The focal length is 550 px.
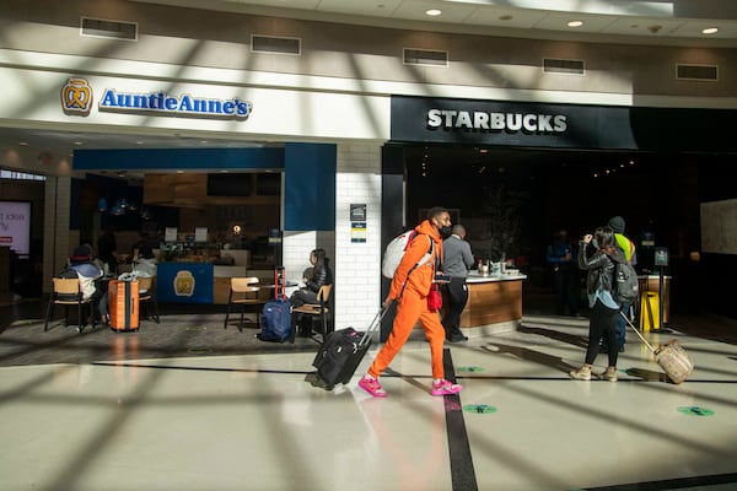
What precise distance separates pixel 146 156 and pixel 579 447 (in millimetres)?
8297

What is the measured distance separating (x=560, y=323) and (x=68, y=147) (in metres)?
8.97

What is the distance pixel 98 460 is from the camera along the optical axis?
339 cm

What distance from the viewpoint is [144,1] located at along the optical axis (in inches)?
254

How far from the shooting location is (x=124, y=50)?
641 cm

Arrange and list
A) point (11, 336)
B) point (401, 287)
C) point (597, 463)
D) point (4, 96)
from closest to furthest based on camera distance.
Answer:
point (597, 463)
point (401, 287)
point (4, 96)
point (11, 336)

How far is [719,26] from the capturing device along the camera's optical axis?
6.90 m

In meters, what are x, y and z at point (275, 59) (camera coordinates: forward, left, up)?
(6.83, 1.16, 2.32)

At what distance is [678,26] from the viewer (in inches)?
272

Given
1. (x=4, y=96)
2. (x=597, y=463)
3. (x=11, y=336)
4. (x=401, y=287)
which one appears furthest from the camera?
(x=11, y=336)

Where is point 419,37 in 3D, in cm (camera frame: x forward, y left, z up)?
(715, -66, 272)

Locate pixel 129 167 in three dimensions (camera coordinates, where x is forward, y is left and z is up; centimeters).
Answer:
(946, 412, 135)

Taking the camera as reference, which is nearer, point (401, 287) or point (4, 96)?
point (401, 287)

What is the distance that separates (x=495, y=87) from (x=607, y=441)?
495cm

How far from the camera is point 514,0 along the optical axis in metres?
6.41

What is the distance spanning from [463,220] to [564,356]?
9998 mm

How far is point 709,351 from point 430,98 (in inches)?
186

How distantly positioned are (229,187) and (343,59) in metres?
6.25

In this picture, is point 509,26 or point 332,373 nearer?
point 332,373

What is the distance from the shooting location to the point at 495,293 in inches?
316

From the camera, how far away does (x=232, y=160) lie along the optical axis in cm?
908

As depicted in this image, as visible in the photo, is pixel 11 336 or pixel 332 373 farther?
pixel 11 336

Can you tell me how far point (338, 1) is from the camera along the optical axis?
6.46 m
